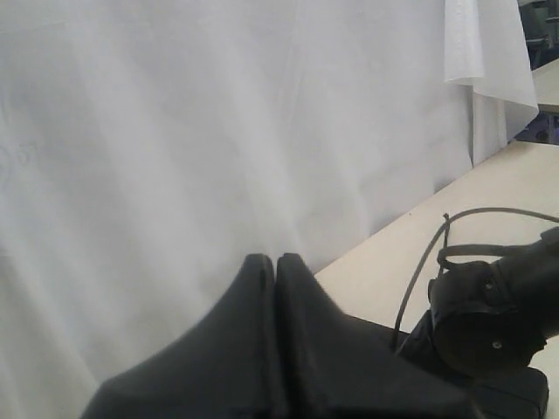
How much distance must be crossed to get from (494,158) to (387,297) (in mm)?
546

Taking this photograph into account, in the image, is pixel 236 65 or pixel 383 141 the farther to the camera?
pixel 383 141

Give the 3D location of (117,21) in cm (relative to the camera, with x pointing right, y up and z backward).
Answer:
(-20.6, 21.7, -55.9)

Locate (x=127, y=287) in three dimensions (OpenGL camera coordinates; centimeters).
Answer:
(-22.6, -14.8, -65.3)

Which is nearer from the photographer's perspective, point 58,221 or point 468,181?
point 58,221

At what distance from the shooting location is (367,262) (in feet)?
2.716

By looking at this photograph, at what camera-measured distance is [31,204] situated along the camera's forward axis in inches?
21.83

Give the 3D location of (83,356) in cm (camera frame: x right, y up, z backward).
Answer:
(-28.4, -24.4, -63.5)

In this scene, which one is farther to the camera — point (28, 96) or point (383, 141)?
point (383, 141)

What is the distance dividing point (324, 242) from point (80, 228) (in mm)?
451

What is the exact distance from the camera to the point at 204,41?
62.5 centimetres

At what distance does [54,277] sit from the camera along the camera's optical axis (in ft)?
1.934

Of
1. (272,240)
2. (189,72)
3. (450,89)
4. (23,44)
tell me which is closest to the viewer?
(23,44)

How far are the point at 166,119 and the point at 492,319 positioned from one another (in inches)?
19.15

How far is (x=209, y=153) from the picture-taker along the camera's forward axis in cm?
67.4

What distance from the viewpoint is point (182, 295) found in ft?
2.330

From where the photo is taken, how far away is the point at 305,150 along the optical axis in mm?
774

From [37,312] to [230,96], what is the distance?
1.329 feet

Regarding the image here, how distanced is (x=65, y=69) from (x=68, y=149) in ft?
0.331

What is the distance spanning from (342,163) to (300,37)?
0.248 meters

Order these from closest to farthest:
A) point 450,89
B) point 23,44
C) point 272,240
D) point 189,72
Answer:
point 23,44, point 189,72, point 272,240, point 450,89

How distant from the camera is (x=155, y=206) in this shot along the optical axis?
64.8 cm

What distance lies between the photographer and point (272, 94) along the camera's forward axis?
708mm
